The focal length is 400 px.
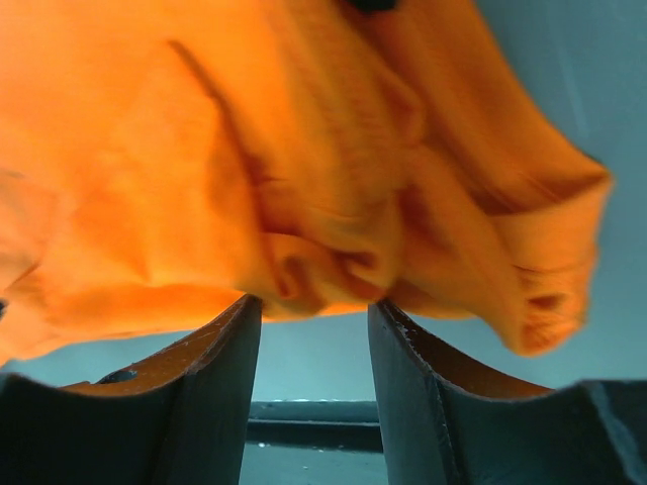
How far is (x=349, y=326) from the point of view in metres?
0.17

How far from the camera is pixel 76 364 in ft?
1.12

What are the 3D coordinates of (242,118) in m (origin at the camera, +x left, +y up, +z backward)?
(0.025, 0.039, -0.122)

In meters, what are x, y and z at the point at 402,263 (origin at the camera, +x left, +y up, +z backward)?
(-0.023, -0.005, -0.116)

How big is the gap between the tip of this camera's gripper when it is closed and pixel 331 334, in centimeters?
4.0

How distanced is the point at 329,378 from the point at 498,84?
0.502 ft

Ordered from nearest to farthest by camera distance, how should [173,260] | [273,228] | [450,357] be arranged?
[450,357]
[273,228]
[173,260]

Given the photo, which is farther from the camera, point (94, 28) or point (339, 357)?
point (339, 357)

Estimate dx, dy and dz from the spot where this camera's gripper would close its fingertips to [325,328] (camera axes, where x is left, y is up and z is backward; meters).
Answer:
(-0.004, -0.018, -0.032)

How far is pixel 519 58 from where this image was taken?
3.86 inches

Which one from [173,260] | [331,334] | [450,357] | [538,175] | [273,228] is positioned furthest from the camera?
[331,334]

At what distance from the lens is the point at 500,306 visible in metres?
0.11

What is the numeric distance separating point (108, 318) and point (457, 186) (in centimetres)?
16.1

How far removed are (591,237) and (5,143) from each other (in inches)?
8.77

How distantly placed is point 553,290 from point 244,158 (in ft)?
0.33

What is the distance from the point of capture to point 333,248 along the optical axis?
4.76 inches

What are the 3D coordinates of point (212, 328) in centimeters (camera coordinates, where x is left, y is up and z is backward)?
(2.9, -2.2, -10.4)

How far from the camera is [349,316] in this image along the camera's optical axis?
0.17 metres

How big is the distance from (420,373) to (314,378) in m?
0.14

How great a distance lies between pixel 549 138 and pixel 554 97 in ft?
0.03

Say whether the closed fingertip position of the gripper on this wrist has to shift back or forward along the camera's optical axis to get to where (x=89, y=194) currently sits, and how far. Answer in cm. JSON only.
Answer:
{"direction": "forward", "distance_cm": 1.9}

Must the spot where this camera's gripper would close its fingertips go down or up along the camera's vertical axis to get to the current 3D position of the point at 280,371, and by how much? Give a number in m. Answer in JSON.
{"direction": "down", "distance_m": 0.048}

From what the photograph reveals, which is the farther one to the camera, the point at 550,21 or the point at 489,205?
the point at 489,205

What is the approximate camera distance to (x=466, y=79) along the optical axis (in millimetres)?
103

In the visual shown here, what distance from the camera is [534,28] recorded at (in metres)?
0.09

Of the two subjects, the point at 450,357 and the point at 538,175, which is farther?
the point at 538,175

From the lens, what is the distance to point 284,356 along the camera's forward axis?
206 mm
